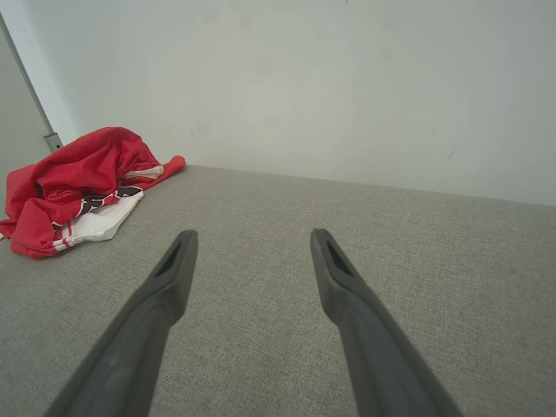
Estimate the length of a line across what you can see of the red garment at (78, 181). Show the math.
Actual size ~ 23.5 cm
Edges: (2, 234), (141, 139)
Apparent size = sqrt((141 - 2)**2 + (234 - 139)**2) = 168 px
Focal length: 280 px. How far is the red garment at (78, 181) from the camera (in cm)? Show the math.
Distance = focal length * actual size / apparent size = 280 * 23.5 / 168 = 39.2 cm
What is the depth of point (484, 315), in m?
0.185
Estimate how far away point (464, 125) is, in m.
0.426
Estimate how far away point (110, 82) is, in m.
0.783
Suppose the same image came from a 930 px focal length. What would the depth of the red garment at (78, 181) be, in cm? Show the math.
Distance = focal length * actual size / apparent size = 930 * 23.5 / 168 = 130.1 cm
